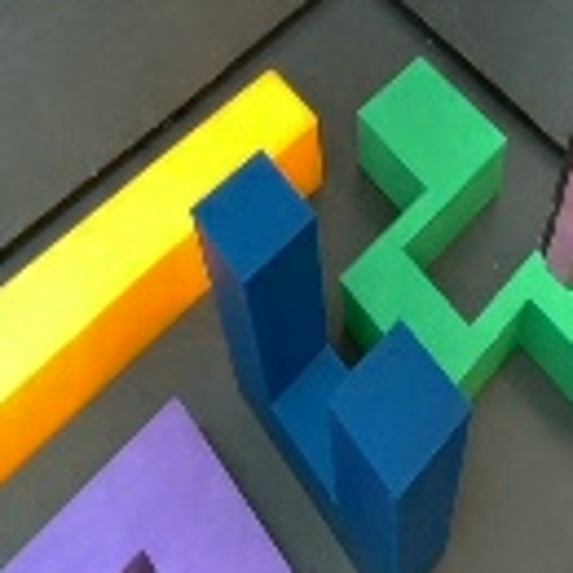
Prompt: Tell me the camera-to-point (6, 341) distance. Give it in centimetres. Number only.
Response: 29.5

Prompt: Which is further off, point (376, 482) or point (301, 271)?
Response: point (301, 271)

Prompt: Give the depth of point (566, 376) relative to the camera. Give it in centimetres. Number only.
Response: 28.9

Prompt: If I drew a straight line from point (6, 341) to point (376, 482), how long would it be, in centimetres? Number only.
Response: 17.3

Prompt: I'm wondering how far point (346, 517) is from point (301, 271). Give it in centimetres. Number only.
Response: 6.8

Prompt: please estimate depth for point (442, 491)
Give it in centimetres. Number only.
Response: 21.6

